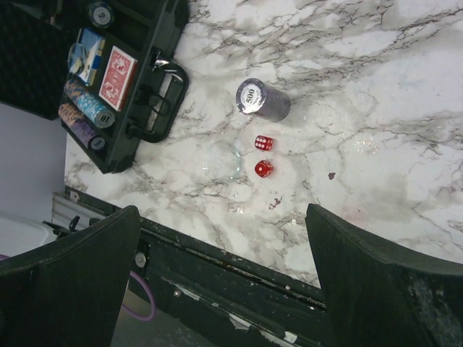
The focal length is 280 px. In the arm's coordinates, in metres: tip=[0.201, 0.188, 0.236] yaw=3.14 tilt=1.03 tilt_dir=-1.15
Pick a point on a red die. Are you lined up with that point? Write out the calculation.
Red die: pixel (262, 142)
Going straight down, the gripper lands at: (338, 194)
Offset right in the image ≈ -0.088 m
Offset up in the image ≈ 0.066 m
Image right, in the arm's axes = (cos(yaw), sin(yaw)) = (cos(3.14), sin(3.14)) = (-1.000, 0.002)
Image up, in the arm's axes = (-sin(yaw), cos(yaw)) = (-0.002, -1.000)
Move = offset right · image right + offset up · image up = -0.088 · (-1.000, 0.002) + 0.066 · (-0.002, -1.000) = (0.088, -0.066) m
Goal = tip + move = (0.201, 0.188) + (0.088, -0.066) = (0.289, 0.122) m
Distance to move = √(0.088² + (-0.066)²) = 0.110 m
Lined up (within 0.02 m)? 0.110 ≥ 0.02, so no
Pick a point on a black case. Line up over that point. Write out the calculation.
Black case: pixel (147, 28)
Going straight down, the gripper lands at: (338, 194)
Offset right in the image ≈ -0.274 m
Offset up in the image ≈ 0.265 m
Image right, in the arm's axes = (cos(yaw), sin(yaw)) = (cos(3.14), sin(3.14)) = (-1.000, 0.002)
Image up, in the arm's axes = (-sin(yaw), cos(yaw)) = (-0.002, -1.000)
Move = offset right · image right + offset up · image up = -0.274 · (-1.000, 0.002) + 0.265 · (-0.002, -1.000) = (0.273, -0.266) m
Goal = tip + move = (0.201, 0.188) + (0.273, -0.266) = (0.474, -0.078) m
Distance to move = √(0.273² + (-0.266)²) = 0.381 m
Lined up before the move (within 0.02 m)? 0.381 ≥ 0.02, so no
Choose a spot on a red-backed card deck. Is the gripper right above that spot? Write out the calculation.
Red-backed card deck: pixel (121, 64)
Going straight down, the gripper lands at: (338, 194)
Offset right in the image ≈ -0.322 m
Offset up in the image ≈ 0.212 m
Image right, in the arm's axes = (cos(yaw), sin(yaw)) = (cos(3.14), sin(3.14)) = (-1.000, 0.002)
Image up, in the arm's axes = (-sin(yaw), cos(yaw)) = (-0.002, -1.000)
Move = offset right · image right + offset up · image up = -0.322 · (-1.000, 0.002) + 0.212 · (-0.002, -1.000) = (0.322, -0.213) m
Goal = tip + move = (0.201, 0.188) + (0.322, -0.213) = (0.523, -0.025) m
Distance to move = √(0.322² + (-0.213)²) = 0.386 m
Lined up (within 0.02 m)? 0.386 ≥ 0.02, so no
